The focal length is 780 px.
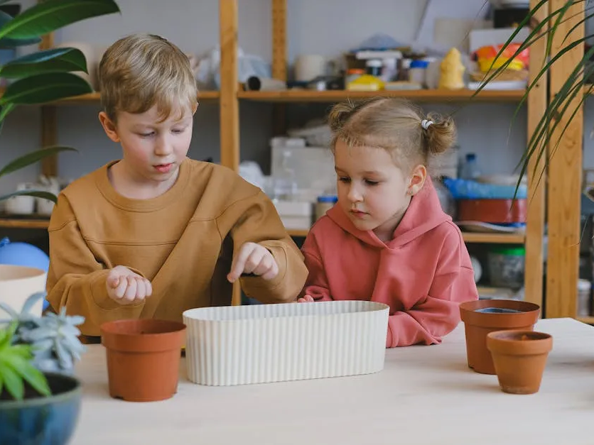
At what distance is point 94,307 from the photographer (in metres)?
1.27

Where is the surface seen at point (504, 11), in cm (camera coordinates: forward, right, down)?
(292, 78, -79)

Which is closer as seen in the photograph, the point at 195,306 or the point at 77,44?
the point at 195,306

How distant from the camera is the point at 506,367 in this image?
0.95 metres

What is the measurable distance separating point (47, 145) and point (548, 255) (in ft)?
7.01

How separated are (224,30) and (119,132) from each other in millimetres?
1508

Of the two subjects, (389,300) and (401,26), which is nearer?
(389,300)

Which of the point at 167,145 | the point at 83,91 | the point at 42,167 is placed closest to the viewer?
the point at 83,91

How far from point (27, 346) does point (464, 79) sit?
2.31 metres

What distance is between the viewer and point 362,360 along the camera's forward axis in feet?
3.35

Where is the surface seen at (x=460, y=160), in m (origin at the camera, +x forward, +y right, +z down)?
(3.15, 0.66, -0.25)

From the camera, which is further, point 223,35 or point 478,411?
point 223,35

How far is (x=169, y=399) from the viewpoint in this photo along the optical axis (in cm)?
92

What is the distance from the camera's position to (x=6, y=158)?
3.57 m

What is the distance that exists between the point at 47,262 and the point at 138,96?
1.07m

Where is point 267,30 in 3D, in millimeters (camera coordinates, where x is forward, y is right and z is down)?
(3246, -122, -797)

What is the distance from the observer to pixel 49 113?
3459 mm

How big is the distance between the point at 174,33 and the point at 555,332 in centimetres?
246

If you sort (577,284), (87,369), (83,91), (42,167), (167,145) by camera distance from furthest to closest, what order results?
(42,167), (577,284), (167,145), (87,369), (83,91)

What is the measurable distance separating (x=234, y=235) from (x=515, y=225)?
1571mm

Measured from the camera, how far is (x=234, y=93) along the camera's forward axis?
285 centimetres

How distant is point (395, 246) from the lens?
1.38m

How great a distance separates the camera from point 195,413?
869 mm
